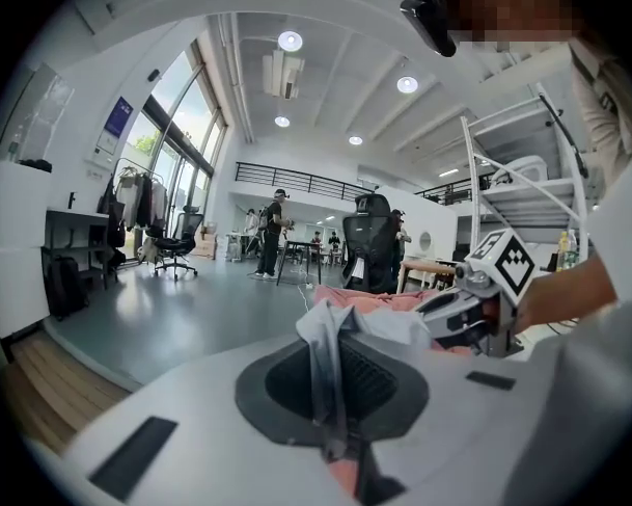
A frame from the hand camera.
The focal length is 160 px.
What is the Euclidean distance between the black office chair near (365, 248) and the spot at (291, 107) in centimeters? A rough figure will do. 604 cm.
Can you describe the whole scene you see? I'm looking across a bright, high-ceilinged indoor space with tall windows, a clothes rack, office chairs and several people in the background. Close to me, grey and pinkish fabric hangs at the gripper, and a person's hand is on a device with a black-and-white marker. A white metal rack stands on the right.
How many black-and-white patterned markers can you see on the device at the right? I can see one.
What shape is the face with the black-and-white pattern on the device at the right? It is roughly square.
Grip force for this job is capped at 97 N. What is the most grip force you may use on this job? I may use at most 97 N of grip force.
Estimate depth: the spot at (227, 265). Report lengths in centimeters. A rough figure will do. 333 cm.
